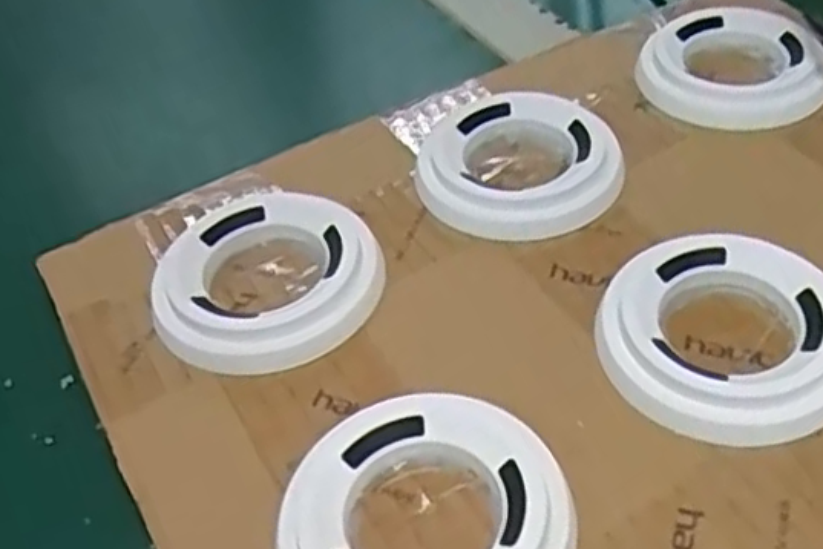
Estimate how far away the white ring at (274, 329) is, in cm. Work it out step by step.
Endpoints: (150, 282), (385, 282)
Real size ≈ 7.4 cm
Apparent size = 385 − 150 = 235 px
Focal length ≈ 900 px
Distance from the camera = focal length × real size ÷ apparent size = 900 × 7.4 ÷ 235 = 28.3 cm
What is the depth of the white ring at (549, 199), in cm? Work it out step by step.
Endpoints: (415, 167), (624, 167)
Real size ≈ 7.4 cm
Apparent size = 624 − 415 = 209 px
Distance from the camera = focal length × real size ÷ apparent size = 900 × 7.4 ÷ 209 = 31.9 cm
